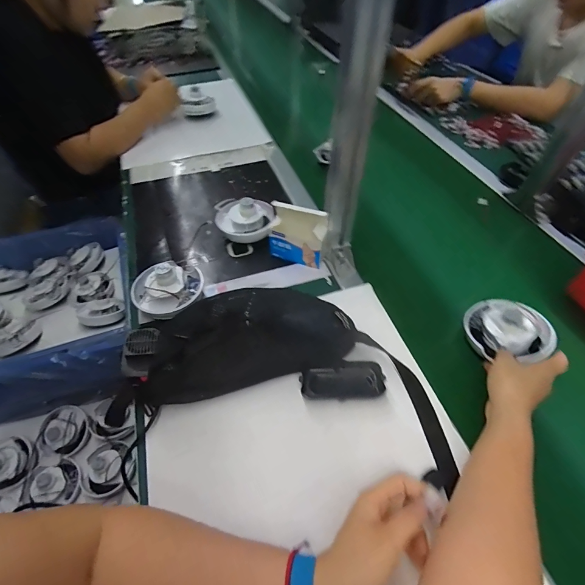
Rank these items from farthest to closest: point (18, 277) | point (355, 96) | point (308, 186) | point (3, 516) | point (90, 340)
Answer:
1. point (308, 186)
2. point (18, 277)
3. point (90, 340)
4. point (355, 96)
5. point (3, 516)

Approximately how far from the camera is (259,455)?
0.44 meters

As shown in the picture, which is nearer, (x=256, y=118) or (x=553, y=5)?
(x=553, y=5)

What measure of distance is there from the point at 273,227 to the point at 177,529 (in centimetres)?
45.2

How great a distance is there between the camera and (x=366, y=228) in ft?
2.21

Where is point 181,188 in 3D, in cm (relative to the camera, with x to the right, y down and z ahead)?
(-26.5, -24.9, 82.7)

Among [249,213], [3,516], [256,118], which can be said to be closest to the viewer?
[3,516]

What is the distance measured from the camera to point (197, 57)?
1450mm

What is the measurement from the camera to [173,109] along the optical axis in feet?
3.36

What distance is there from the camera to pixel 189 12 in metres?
1.96

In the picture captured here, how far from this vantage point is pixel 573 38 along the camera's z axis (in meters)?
1.02

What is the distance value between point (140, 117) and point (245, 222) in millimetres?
644

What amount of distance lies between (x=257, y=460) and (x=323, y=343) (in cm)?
17.2

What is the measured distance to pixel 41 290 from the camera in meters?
0.89

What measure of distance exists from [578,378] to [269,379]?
62.3 centimetres

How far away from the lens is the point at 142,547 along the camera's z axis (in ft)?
1.04

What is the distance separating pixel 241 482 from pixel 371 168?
1.663 feet

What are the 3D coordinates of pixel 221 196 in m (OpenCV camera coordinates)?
(-0.162, -0.217, 0.787)

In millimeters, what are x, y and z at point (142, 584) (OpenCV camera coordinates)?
(-131, 256, 303)

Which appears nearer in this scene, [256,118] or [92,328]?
[92,328]

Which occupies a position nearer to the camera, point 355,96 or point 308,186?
point 355,96

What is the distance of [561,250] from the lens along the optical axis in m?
0.69

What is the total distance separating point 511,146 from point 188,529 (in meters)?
1.06
